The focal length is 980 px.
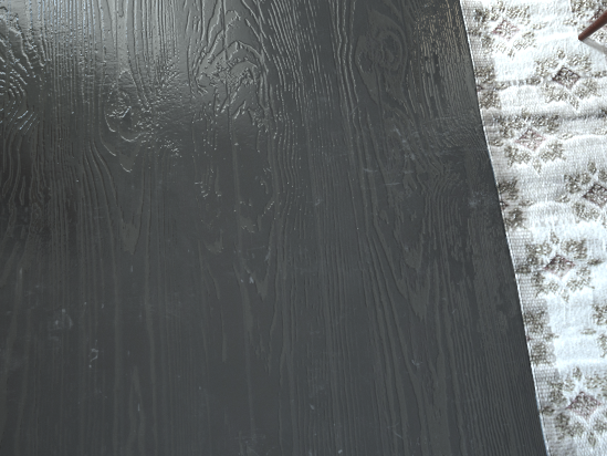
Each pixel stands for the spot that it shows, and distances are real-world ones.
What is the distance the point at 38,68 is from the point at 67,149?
0.71 feet

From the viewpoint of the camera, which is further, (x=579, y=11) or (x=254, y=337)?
(x=579, y=11)

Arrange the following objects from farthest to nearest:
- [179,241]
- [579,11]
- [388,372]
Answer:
1. [579,11]
2. [179,241]
3. [388,372]

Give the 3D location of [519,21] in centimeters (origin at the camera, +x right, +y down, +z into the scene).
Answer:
(45, -43, 203)

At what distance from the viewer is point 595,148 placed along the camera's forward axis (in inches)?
74.4

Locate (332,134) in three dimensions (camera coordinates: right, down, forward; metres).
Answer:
(0.06, -0.19, 1.96)

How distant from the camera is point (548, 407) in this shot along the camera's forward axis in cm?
169

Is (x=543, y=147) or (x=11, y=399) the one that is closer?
(x=11, y=399)

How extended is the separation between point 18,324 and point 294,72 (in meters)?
0.74

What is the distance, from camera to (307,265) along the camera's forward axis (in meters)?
1.84

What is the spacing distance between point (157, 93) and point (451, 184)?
63 cm

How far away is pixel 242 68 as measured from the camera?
204 cm

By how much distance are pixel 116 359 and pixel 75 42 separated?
715 mm

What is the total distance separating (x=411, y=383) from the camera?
68.3 inches

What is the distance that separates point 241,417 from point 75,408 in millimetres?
301

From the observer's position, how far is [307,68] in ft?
6.65

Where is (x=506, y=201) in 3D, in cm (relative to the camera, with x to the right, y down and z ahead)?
(39, -5, 186)

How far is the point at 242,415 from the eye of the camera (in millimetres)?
1735

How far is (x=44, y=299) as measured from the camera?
1.86m

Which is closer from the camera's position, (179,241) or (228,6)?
(179,241)

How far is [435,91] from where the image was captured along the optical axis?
6.50 ft

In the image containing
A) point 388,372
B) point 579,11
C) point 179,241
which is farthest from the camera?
point 579,11

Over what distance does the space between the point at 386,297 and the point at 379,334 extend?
2.9 inches
